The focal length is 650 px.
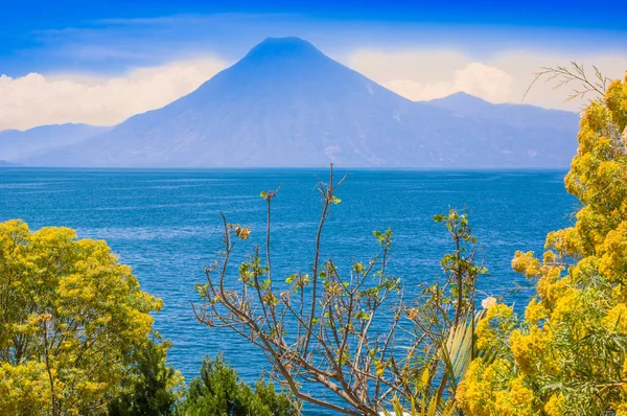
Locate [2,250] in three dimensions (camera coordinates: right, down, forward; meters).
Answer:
(-7.89, 1.07, 16.42)

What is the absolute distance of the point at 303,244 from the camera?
69.3 m

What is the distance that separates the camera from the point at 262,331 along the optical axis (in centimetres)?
800

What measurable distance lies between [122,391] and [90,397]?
5.69ft

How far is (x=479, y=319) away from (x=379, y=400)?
1.60 m

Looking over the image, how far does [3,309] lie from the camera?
16.9m

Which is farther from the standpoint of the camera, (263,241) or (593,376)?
(263,241)

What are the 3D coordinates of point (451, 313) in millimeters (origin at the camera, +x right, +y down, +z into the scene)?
(6520, 4946, 30453)

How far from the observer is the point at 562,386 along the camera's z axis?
525 centimetres

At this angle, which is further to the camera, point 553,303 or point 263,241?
point 263,241

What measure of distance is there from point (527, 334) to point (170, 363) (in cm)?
2732

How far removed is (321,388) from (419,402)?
19.8m

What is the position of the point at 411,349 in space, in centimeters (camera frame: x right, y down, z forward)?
(125, 181, 827)

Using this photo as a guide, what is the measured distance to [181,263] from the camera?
5778 centimetres

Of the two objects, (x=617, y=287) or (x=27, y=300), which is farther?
(x=27, y=300)

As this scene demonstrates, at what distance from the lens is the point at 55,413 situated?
48.6ft

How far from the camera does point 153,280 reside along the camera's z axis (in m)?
49.9

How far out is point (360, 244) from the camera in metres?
70.4

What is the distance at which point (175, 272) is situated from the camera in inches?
2090

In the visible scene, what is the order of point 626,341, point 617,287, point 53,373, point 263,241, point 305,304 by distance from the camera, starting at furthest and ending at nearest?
point 263,241 > point 305,304 > point 53,373 > point 617,287 > point 626,341

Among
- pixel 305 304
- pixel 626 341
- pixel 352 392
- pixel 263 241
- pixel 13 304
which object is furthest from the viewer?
pixel 263 241

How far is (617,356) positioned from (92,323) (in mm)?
14113

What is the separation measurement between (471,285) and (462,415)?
1628 millimetres
